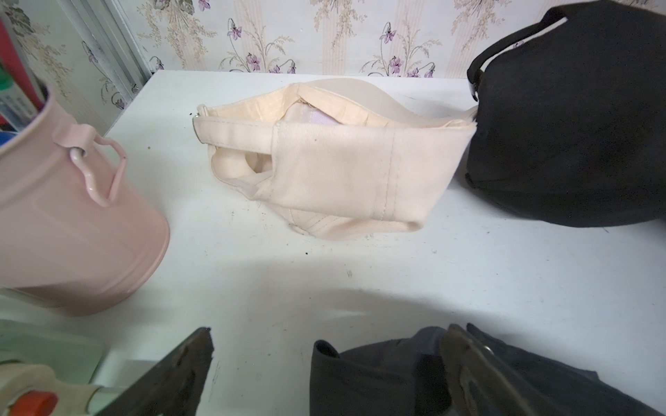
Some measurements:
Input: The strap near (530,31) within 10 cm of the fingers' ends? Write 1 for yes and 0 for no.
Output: 0
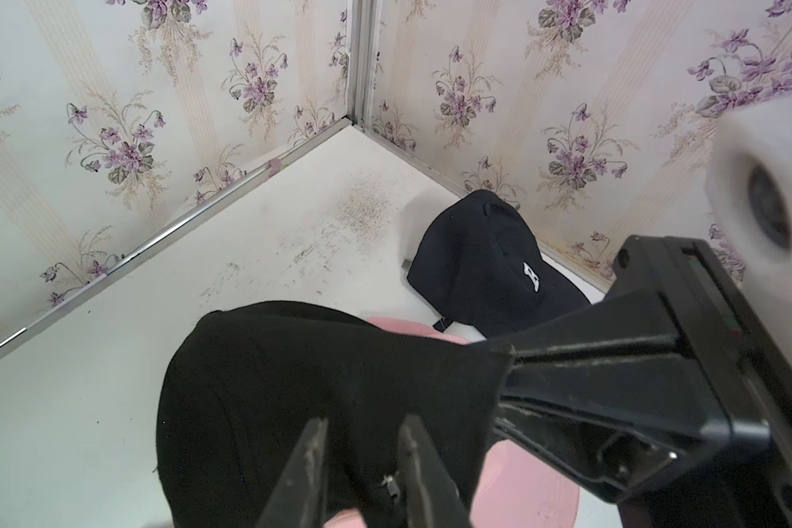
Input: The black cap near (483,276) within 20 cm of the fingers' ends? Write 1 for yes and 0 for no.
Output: 0
